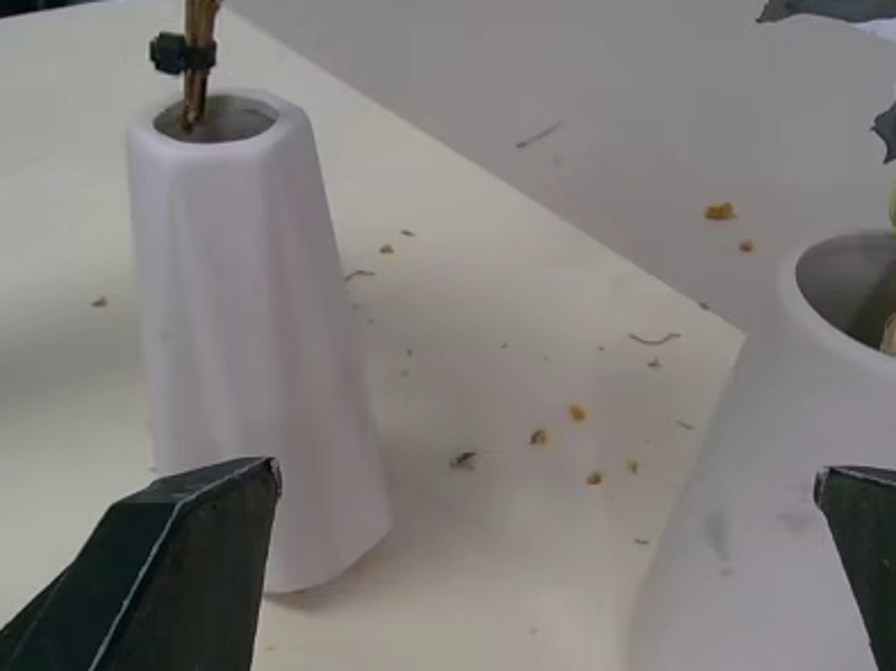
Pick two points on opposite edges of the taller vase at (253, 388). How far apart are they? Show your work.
Actual span: about 14.1 cm
Endpoints: (198, 128), (296, 591)
Span in pixels = sqrt((296 - 198)^2 + (591 - 128)^2) = 473 px
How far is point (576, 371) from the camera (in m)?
0.391
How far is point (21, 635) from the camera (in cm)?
6.3
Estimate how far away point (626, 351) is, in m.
0.404
